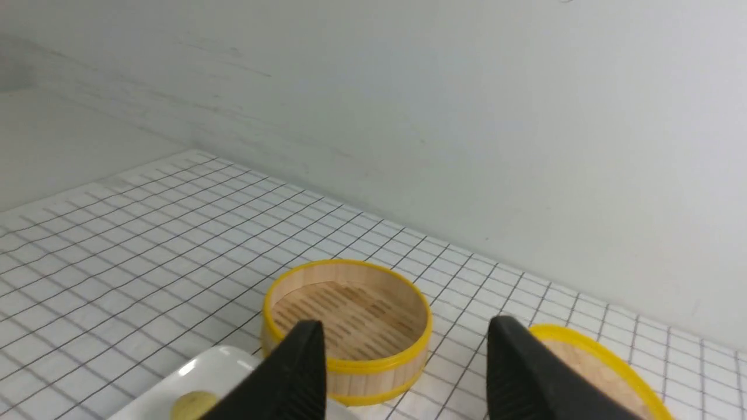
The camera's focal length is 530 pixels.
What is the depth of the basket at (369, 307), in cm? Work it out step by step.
True size ≈ 23.2 cm
Edges: (276, 280), (421, 371)
Size in pixels = sqrt((421 - 276)^2 + (371 - 280)^2) = 171 px
Depth = focal length * true size / size in pixels = 530 * 23.2 / 171 = 71.9 cm
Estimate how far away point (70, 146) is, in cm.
122.8
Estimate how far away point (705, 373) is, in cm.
76.2
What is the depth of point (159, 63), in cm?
123.2
